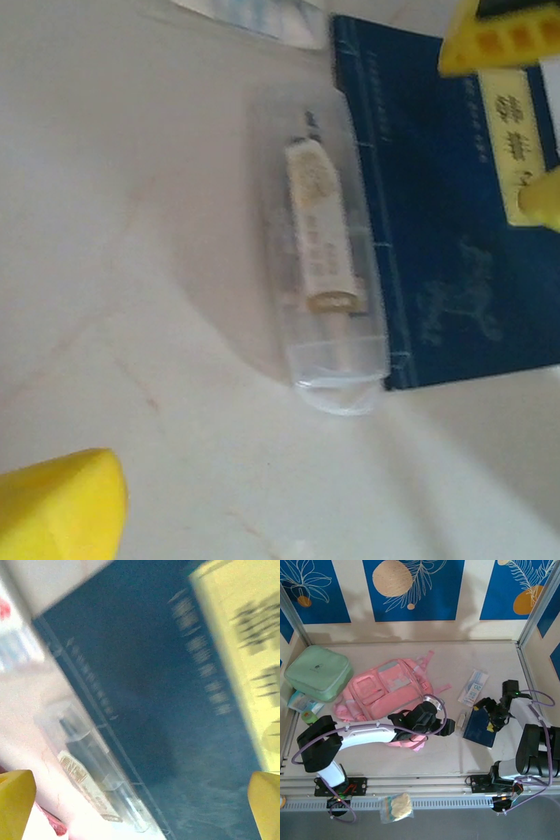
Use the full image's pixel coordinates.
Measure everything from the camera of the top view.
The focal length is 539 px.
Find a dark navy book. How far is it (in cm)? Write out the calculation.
Location: (471, 223)
Endpoints: (438, 37), (493, 375)
Size in pixels = √((493 - 438)² + (375 - 37)²) = 342 px
Physical size ≈ 18.1 cm
Distance from the camera = focal length × physical size / size in pixels = 539 × 18.1 / 342 = 28.5 cm
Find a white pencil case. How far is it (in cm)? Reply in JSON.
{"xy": [324, 239], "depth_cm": 21.3}
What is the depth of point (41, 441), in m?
0.165
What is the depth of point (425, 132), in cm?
26.9
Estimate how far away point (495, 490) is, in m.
0.247
